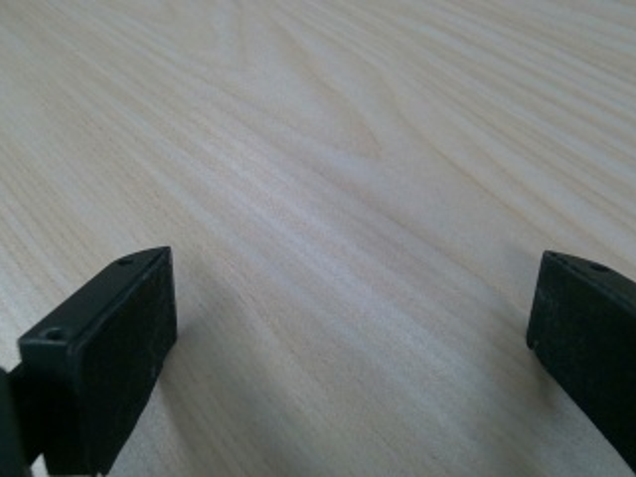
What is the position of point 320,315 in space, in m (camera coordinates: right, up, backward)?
(0.001, -0.019, -0.106)

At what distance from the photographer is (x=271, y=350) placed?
0.101 metres

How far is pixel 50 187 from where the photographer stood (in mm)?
121

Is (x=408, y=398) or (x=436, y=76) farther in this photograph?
(x=436, y=76)

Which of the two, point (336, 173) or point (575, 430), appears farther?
point (336, 173)

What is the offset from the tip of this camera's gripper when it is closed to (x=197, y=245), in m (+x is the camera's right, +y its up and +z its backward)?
(-0.038, 0.005, -0.001)

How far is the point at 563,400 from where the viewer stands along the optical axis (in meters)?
0.098

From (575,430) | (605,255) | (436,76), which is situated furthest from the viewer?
(436,76)

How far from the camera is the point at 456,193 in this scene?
124 millimetres

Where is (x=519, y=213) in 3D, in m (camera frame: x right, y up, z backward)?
(0.056, 0.007, -0.121)

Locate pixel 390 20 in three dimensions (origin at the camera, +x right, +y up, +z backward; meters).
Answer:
(0.027, 0.080, -0.158)

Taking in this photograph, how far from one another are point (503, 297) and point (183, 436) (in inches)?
3.24

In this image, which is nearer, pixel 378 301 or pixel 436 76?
pixel 378 301

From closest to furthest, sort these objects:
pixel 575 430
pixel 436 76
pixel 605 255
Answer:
pixel 575 430
pixel 605 255
pixel 436 76

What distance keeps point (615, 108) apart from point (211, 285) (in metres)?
0.138

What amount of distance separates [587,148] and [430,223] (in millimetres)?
58

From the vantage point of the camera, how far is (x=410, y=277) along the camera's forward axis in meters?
0.111

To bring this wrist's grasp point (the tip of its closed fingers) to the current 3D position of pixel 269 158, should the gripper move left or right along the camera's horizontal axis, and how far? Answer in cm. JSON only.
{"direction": "left", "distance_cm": 2.1}

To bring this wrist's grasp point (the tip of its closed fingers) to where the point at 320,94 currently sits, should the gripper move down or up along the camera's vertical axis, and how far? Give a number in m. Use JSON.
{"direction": "up", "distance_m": 0.053}

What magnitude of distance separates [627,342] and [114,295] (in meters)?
0.079

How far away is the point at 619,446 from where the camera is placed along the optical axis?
0.068m

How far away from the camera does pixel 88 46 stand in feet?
0.488

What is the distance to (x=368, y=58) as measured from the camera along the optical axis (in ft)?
0.490

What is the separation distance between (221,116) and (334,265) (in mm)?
61

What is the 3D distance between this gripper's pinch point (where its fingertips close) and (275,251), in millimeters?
18

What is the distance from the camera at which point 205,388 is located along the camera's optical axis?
0.097 m

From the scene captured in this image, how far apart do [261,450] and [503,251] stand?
0.078m
